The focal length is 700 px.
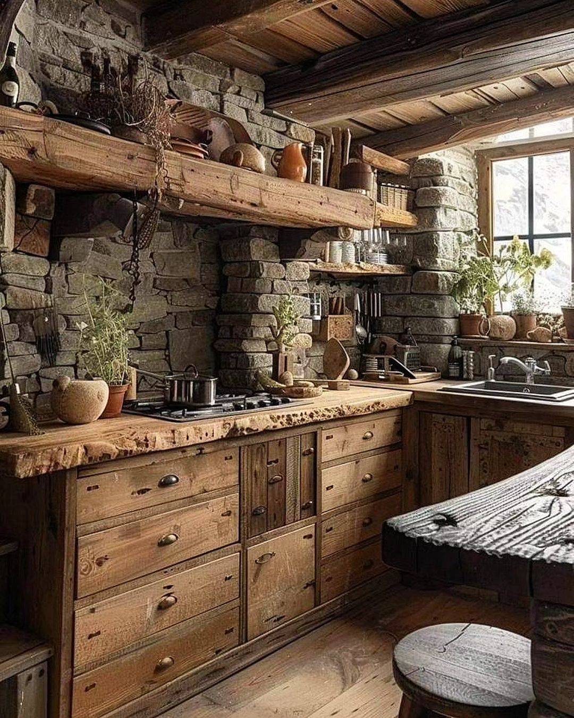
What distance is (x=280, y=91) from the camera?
3637mm

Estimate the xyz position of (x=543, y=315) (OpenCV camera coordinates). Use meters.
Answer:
(1.63, -0.28, 4.42)

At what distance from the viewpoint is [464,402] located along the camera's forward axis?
3531 millimetres

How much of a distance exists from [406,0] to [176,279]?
164cm

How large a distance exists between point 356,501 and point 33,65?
237 cm

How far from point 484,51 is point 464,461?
1.95m

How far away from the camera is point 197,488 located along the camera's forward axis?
2637 millimetres

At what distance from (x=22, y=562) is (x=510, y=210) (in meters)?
3.71

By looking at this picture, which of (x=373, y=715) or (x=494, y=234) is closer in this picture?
(x=373, y=715)

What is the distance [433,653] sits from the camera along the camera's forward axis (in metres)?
1.77

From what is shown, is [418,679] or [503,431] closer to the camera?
[418,679]

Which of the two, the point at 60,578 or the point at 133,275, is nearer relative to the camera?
the point at 60,578

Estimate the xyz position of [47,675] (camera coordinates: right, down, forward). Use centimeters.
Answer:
(-76, 101, 222)

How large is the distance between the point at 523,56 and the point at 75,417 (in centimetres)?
247

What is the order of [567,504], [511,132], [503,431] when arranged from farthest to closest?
[511,132], [503,431], [567,504]

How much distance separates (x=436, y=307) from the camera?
14.9 ft

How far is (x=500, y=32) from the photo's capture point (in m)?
2.91

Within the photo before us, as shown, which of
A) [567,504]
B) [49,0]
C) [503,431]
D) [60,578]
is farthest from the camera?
[503,431]

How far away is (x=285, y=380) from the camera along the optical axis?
3.67 metres

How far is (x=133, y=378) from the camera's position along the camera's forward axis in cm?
307

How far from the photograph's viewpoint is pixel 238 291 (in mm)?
3676

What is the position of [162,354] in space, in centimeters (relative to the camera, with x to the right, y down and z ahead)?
(-62, -2, 346)

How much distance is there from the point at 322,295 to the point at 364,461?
1.30m
